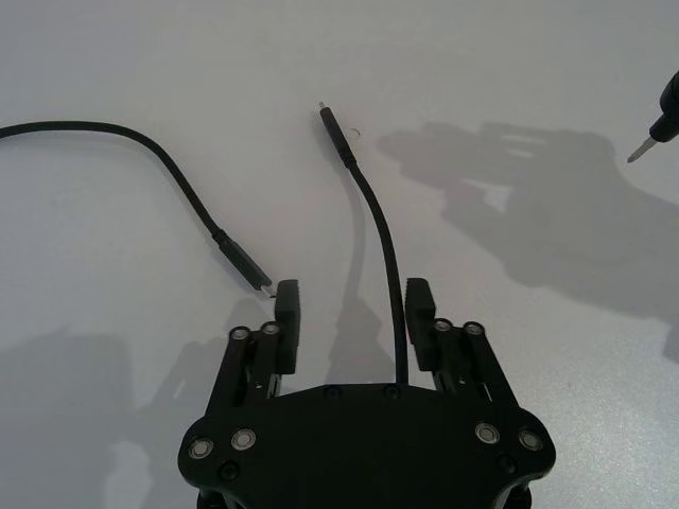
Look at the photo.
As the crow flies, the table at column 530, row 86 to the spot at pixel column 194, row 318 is 0.246 m.
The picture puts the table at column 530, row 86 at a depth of 0.266 m.
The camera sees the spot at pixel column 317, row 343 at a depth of 0.186 m.
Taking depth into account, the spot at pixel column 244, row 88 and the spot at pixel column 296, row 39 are 0.052 m apart.
